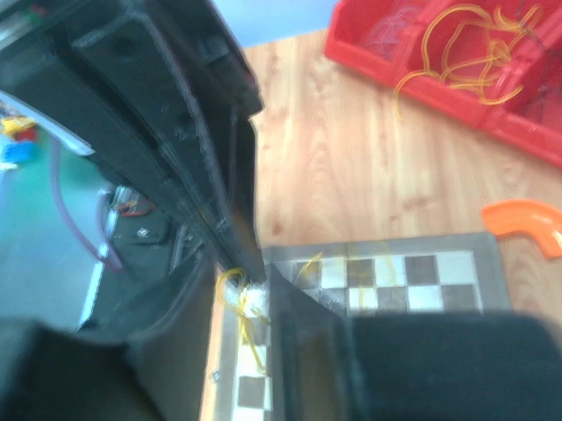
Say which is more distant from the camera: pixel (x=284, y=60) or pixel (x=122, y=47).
Pixel (x=284, y=60)

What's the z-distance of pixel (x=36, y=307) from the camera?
560 mm

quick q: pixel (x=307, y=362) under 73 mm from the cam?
Yes

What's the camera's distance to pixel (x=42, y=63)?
103 mm

